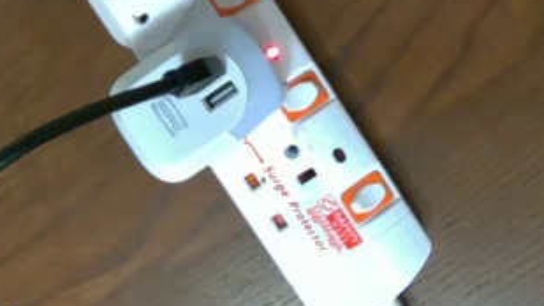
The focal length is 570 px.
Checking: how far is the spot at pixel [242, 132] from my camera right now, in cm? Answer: approximately 23.0cm
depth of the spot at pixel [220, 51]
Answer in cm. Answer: approximately 21.8cm
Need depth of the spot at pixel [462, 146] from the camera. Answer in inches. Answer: approximately 10.8in
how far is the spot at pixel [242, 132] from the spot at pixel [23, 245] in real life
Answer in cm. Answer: approximately 15.7cm
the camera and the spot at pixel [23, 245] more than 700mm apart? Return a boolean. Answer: false
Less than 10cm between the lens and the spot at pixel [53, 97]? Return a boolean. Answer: false
